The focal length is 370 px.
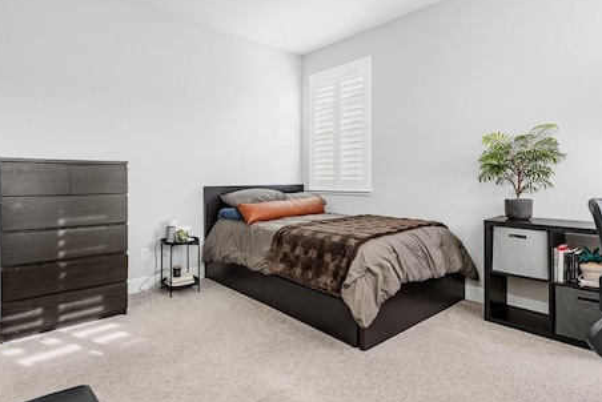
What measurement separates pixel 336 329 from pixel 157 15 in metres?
3.31

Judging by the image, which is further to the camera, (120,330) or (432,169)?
(432,169)

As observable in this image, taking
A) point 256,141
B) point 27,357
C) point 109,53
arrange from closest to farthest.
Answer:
1. point 27,357
2. point 109,53
3. point 256,141

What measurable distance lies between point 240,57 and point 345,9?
1.32m

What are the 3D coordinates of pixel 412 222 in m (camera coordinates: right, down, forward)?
(0.97, 0.19, 3.49)

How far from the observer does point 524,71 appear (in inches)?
126

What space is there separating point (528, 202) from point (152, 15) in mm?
3672

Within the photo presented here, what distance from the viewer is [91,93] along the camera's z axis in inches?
121

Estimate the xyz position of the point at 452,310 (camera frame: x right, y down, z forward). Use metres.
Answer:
(1.23, 0.90, 3.34)

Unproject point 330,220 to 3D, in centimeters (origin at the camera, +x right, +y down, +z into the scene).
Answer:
(27, 18, 373)

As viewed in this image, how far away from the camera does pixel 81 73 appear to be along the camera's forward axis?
9.88 ft

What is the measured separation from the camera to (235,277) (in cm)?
369

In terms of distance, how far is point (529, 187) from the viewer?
10.3 ft

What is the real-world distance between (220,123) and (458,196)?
253 cm

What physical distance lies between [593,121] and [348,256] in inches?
80.7

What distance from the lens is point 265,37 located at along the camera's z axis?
4291 mm

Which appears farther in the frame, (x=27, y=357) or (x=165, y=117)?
(x=165, y=117)

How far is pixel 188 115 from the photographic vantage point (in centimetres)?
380

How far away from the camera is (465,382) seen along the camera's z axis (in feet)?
7.26

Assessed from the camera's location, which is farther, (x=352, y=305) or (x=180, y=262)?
(x=180, y=262)

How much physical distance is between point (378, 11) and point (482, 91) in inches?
49.4

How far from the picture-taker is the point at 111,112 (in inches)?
126

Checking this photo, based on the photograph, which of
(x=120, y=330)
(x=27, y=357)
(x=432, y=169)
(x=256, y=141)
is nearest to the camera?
(x=27, y=357)
